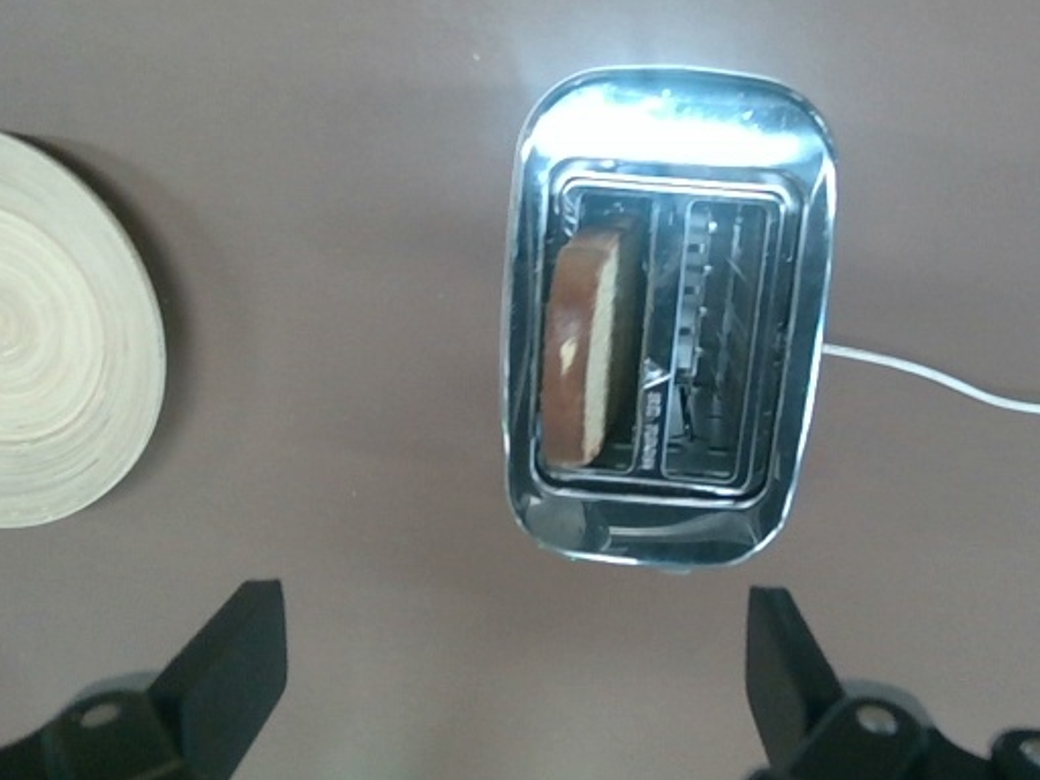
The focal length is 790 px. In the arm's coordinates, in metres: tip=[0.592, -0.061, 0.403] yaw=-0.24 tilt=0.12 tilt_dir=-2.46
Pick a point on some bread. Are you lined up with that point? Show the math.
Bread: pixel (592, 319)
Where the gripper would land: (576, 375)
Offset right in the image ~ 0.007 m
Offset up in the image ~ 0.022 m
Image right, in the arm's axes = (cos(yaw), sin(yaw)) = (cos(-0.24), sin(-0.24)) = (0.971, -0.238)
Image up, in the arm's axes = (-sin(yaw), cos(yaw)) = (0.238, 0.971)
Move = offset right * image right + offset up * image up = 0.007 * (0.971, -0.238) + 0.022 * (0.238, 0.971) = (0.012, 0.020) m
New position = tip + move = (0.592, -0.061) + (0.012, 0.020) = (0.604, -0.041) m
Distance to move = sqrt(0.012**2 + 0.020**2) = 0.023 m
Lined up (within 0.02 m)? 0.023 >= 0.02, so no
